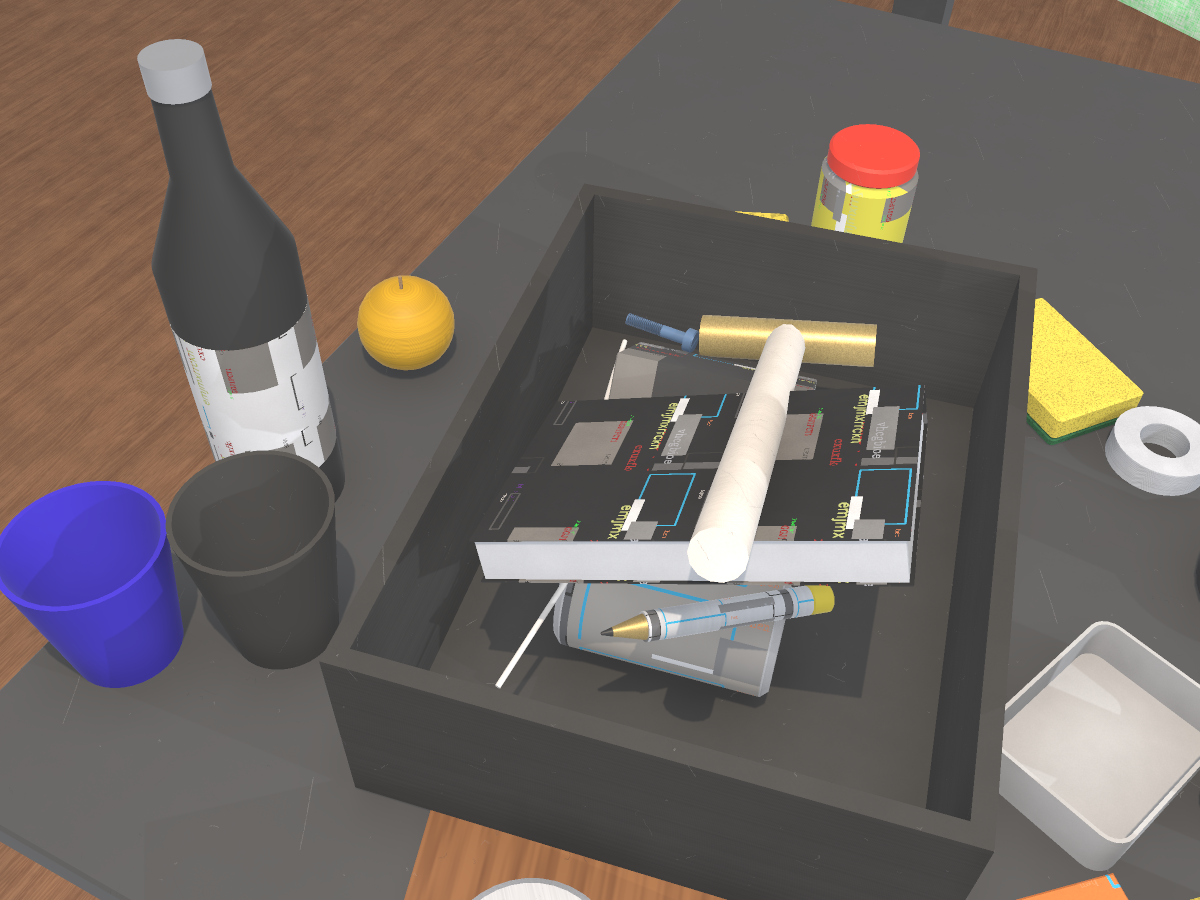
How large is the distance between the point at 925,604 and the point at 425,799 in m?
0.314

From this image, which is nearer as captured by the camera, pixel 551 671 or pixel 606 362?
pixel 551 671

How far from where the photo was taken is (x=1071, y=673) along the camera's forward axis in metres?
0.669

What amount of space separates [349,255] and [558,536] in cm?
170.2

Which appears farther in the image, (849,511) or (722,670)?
(722,670)

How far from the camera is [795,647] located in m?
0.676

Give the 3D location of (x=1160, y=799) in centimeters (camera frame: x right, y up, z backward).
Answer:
(29.6, -18.5, -61.6)

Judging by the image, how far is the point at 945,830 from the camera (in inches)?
18.78

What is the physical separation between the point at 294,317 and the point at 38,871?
1022mm

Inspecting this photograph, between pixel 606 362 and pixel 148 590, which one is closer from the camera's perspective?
pixel 148 590

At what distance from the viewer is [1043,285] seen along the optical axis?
36.16 inches

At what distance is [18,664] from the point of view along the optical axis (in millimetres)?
1538

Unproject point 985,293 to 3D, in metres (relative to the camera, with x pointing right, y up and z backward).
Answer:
(0.247, 0.100, -0.747)

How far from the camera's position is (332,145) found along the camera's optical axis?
7.882 feet

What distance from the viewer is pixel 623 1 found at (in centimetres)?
286.3

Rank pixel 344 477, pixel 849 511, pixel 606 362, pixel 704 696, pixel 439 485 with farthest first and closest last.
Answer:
pixel 606 362, pixel 344 477, pixel 704 696, pixel 439 485, pixel 849 511

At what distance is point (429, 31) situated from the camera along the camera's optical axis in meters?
2.743

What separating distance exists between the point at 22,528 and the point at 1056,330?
0.687 m

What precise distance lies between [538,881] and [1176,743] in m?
0.359

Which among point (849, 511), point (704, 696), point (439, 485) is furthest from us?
point (704, 696)

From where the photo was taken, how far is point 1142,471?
763mm

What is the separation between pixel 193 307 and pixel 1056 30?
271.3 cm

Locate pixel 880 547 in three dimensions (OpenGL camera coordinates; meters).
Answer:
(0.122, -0.043, -0.508)
